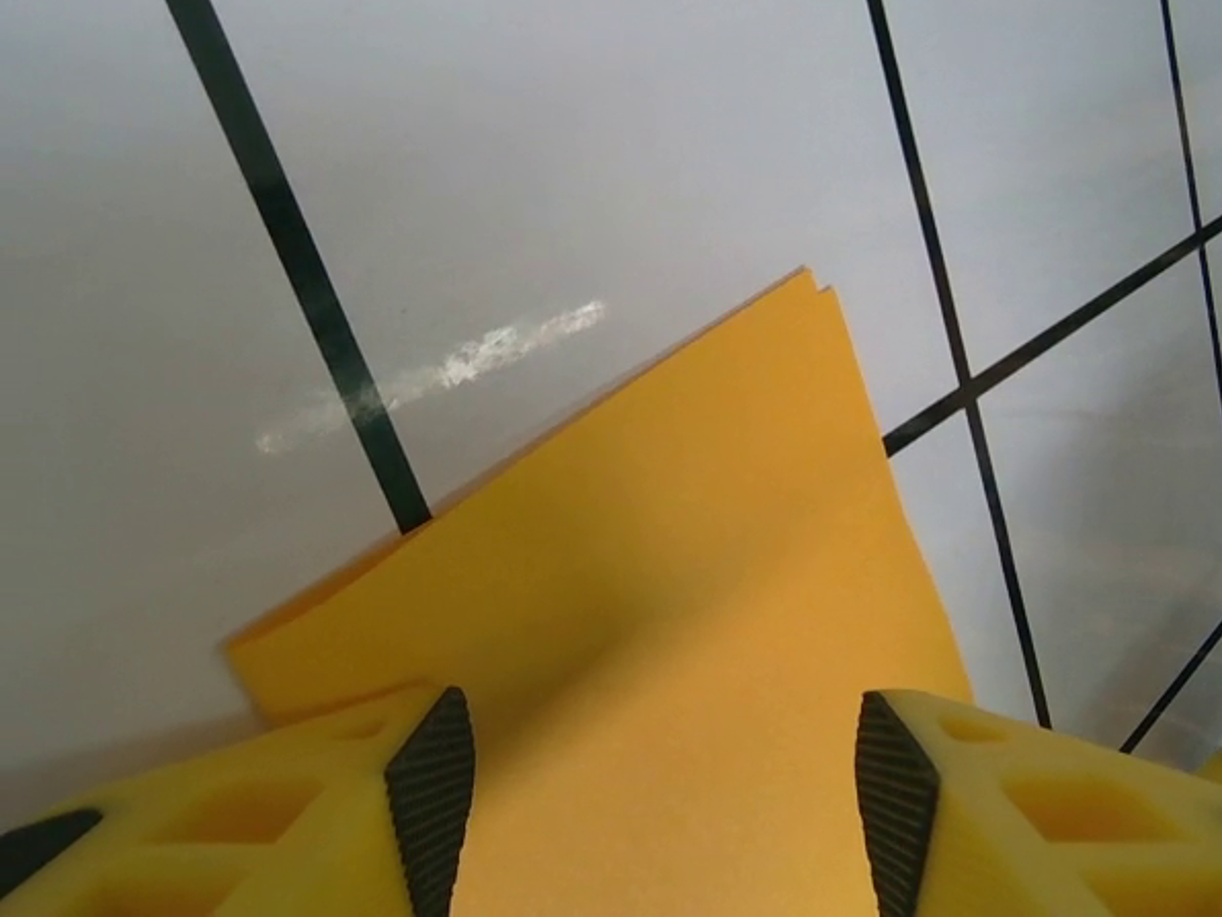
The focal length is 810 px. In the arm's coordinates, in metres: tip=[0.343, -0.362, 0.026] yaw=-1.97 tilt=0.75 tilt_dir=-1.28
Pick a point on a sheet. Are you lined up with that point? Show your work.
Sheet: at (698, 630)
Where the gripper would land if it went straight down: (596, 689)
Gap right in the picture ~ 0.016 m
Gap up in the picture ~ 0.006 m
Picture right, in the arm's axes = (cos(yaw), sin(yaw)) = (cos(-1.97), sin(-1.97)) = (-0.389, -0.921)
Picture up, in the arm's axes = (-sin(yaw), cos(yaw)) = (0.921, -0.389)
Move = gap right * picture right + gap up * picture up = 0.016 * (-0.389, -0.921) + 0.006 * (0.921, -0.389) = (-0.001, -0.017) m
Goal = tip + move = (0.343, -0.362) + (-0.001, -0.017) = (0.342, -0.379) m
Length of the move = sqrt((-0.001)**2 + (-0.017)**2) = 0.017 m
Lined up (within 0.02 m)? 0.017 < 0.02, so yes
